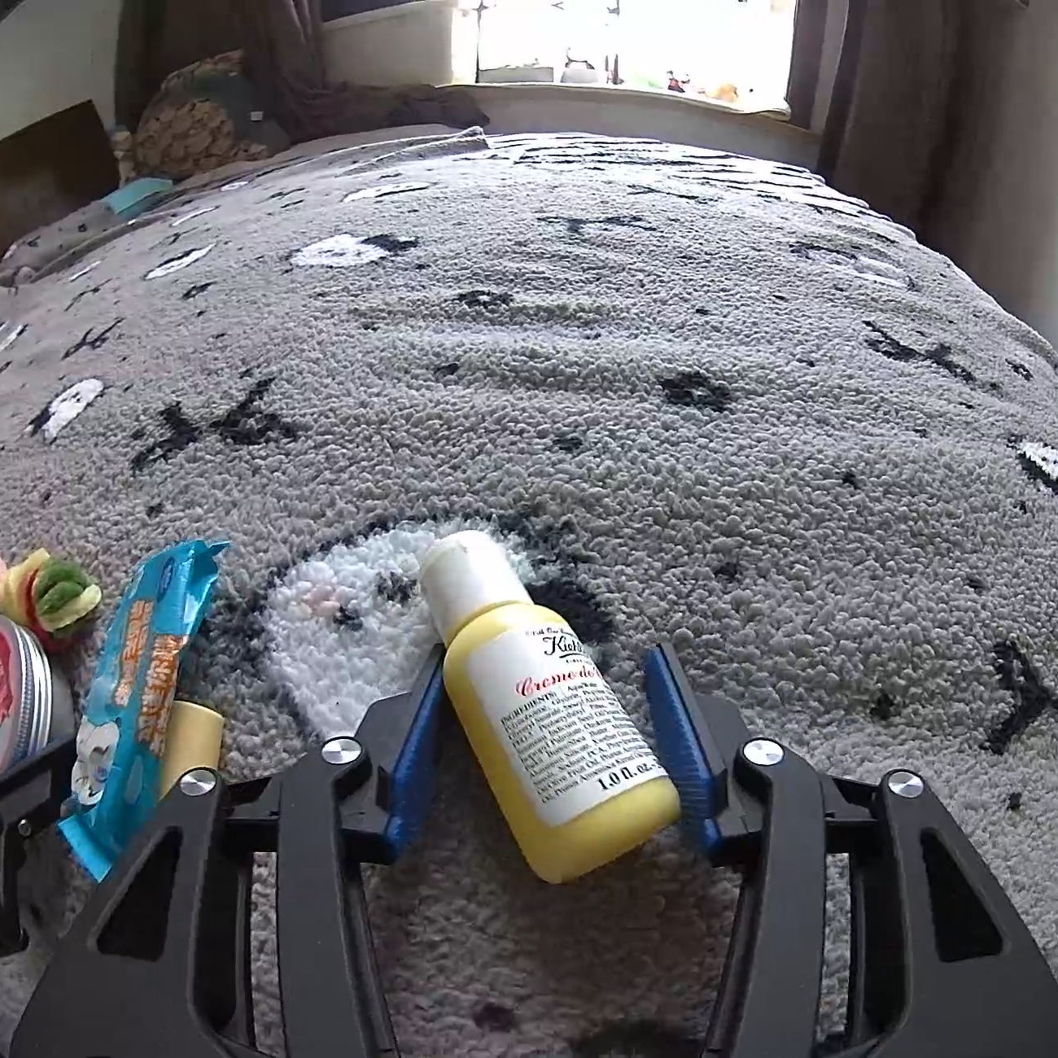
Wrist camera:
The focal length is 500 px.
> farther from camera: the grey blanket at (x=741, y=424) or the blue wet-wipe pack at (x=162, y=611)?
grey blanket
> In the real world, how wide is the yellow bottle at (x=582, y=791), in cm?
2.9
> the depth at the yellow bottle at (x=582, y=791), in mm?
75
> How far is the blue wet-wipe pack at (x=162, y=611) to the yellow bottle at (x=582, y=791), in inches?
4.4
